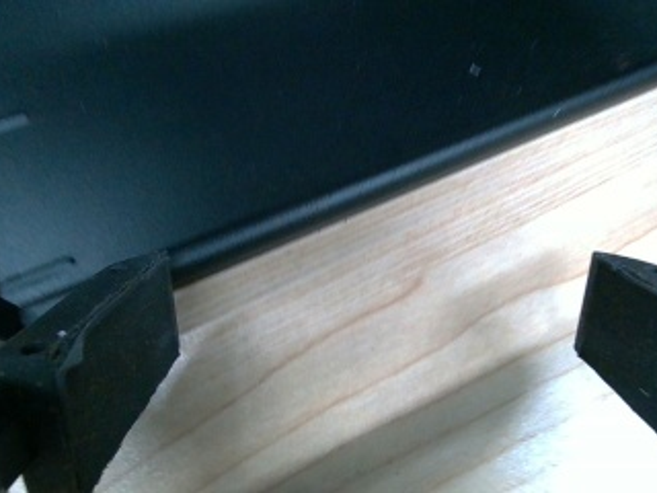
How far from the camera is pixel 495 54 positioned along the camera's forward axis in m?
0.17

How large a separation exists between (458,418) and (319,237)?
7.5 cm

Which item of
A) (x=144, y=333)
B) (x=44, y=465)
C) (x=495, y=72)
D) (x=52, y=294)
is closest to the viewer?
(x=44, y=465)

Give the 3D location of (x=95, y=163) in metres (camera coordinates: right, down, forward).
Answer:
(-0.077, -0.028, 0.147)

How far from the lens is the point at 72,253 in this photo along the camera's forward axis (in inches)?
5.29

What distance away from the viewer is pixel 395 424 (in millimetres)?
136

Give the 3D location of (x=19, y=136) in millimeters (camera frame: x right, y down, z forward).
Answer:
(-105, -37, 151)

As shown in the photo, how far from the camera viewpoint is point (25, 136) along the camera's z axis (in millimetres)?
151

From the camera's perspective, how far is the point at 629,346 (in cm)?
8.5

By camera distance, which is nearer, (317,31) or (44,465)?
(44,465)

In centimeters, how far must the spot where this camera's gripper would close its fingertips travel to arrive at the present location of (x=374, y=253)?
4.5

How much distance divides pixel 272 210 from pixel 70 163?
7.0 cm

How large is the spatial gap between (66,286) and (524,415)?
14.4 centimetres

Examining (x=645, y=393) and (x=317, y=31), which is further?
(x=317, y=31)

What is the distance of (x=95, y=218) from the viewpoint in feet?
0.46

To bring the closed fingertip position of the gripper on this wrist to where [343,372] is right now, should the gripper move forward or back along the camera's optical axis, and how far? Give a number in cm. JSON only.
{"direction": "forward", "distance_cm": 2.8}

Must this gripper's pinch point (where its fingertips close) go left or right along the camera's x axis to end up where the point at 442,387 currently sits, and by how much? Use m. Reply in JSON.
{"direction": "right", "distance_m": 0.026}

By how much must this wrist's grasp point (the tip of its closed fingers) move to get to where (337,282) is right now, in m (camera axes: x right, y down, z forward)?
(-0.007, 0.005, 0.040)

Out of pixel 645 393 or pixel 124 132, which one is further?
pixel 124 132

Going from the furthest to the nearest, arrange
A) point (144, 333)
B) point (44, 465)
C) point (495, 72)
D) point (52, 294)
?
point (495, 72) > point (52, 294) > point (144, 333) > point (44, 465)

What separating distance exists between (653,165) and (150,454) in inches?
8.30

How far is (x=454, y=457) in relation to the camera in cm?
13.2

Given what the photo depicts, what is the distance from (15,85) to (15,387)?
14.4 centimetres

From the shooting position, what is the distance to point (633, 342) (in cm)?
8.4

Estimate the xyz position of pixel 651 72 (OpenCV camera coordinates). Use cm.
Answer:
(12.8, -6.9, 17.4)

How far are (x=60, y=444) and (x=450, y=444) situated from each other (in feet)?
0.35

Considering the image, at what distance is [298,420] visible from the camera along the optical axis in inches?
5.34
